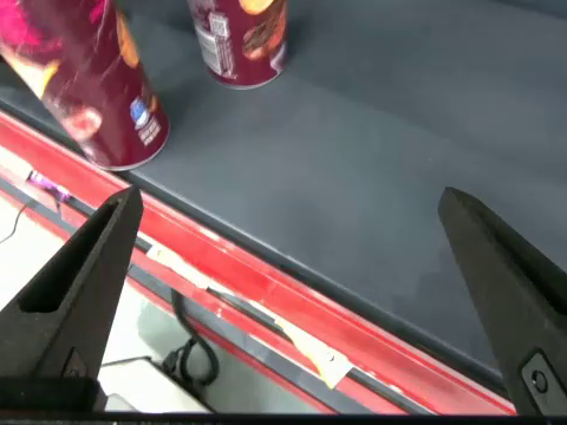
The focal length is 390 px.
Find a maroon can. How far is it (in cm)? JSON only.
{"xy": [241, 25], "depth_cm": 24.5}
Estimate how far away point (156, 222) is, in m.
0.272
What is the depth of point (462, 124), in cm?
27.1
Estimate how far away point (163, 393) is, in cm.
107.0
